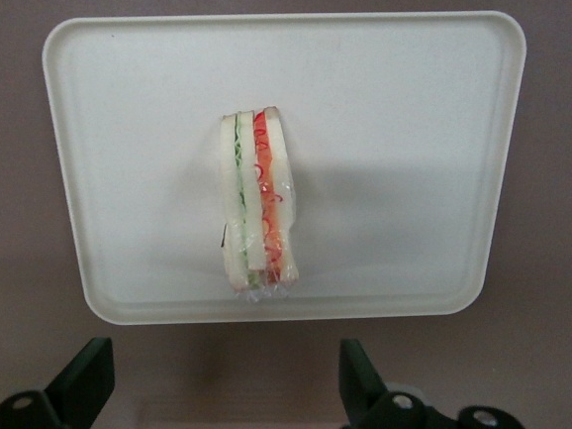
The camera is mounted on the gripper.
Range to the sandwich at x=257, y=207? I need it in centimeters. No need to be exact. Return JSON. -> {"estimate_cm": 29}
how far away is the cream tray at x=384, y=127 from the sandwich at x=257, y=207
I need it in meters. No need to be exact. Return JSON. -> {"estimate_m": 0.13}
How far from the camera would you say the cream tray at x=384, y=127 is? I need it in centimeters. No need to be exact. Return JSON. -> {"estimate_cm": 32}
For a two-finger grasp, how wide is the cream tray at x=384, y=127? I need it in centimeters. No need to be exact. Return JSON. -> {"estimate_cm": 27}
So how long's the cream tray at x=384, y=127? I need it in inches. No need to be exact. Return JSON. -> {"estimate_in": 15}
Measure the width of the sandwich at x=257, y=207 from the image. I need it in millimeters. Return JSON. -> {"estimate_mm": 54}
